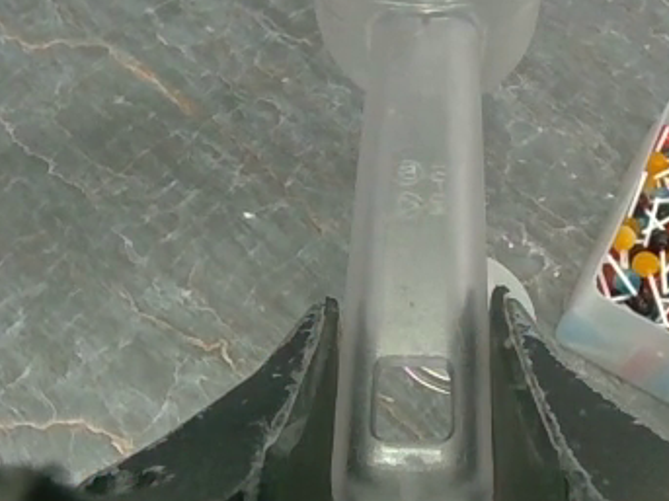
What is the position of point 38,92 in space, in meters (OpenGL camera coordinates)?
(-0.168, 0.091, -0.502)

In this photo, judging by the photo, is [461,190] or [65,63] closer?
[461,190]

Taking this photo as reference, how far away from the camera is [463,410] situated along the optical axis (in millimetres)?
133

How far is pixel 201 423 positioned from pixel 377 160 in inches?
3.21

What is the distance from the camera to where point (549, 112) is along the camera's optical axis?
552mm

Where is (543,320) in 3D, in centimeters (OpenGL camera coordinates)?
(11.7, -3.9, -46.3)

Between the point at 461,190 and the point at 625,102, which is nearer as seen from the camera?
the point at 461,190

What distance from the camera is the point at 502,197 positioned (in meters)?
0.506

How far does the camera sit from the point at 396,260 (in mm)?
147

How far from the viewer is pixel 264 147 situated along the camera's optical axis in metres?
0.502

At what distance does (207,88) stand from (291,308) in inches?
6.24

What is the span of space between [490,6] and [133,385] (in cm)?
28.1

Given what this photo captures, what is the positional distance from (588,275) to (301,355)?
347 mm

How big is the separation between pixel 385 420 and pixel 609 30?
1.808 ft

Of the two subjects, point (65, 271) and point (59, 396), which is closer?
point (59, 396)

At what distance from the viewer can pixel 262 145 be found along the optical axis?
19.81 inches

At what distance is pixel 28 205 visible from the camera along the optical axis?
460 millimetres

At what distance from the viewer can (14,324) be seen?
0.423 meters

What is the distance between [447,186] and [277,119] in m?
0.368

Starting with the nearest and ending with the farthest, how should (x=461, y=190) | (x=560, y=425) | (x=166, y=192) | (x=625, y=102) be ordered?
(x=560, y=425) < (x=461, y=190) < (x=166, y=192) < (x=625, y=102)

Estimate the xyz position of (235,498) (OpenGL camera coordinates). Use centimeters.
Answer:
(-0.8, -2.0, -6.8)

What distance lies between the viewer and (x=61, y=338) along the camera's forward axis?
1.385ft

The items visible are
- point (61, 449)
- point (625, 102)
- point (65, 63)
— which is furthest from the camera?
point (625, 102)
